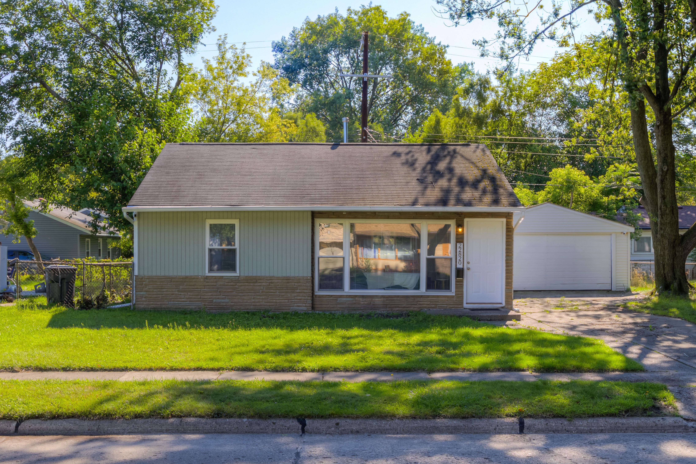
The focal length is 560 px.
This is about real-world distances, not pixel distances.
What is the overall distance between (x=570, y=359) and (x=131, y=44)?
25.3 metres

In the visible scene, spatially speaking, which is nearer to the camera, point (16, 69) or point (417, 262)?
point (417, 262)

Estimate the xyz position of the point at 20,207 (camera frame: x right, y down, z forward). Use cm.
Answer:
(-1535, -113, 2629)

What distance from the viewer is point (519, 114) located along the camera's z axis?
36318mm

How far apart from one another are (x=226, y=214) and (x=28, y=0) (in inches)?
684

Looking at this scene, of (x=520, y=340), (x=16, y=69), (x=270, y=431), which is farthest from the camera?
(x=16, y=69)

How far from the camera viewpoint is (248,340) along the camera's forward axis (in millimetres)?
10555

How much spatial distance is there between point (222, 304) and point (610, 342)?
9024 millimetres

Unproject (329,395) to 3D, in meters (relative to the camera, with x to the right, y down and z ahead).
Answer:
(-0.22, 2.00, 6.93)

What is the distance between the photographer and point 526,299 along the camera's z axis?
19678 mm

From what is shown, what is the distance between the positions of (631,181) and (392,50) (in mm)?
24054

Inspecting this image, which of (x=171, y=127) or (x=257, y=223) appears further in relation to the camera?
(x=171, y=127)

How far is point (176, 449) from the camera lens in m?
5.67

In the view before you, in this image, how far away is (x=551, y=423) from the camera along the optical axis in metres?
6.31

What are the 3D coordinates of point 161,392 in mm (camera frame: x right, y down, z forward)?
(-2325, 1996, 7000)

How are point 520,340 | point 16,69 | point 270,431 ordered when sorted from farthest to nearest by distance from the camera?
point 16,69, point 520,340, point 270,431

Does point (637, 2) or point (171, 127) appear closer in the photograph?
point (637, 2)

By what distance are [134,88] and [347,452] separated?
78.7ft

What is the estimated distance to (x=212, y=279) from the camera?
47.7ft

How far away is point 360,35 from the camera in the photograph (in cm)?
4678

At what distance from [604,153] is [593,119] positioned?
80.1 inches

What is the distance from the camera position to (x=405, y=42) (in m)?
46.7

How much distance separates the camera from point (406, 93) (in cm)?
4768
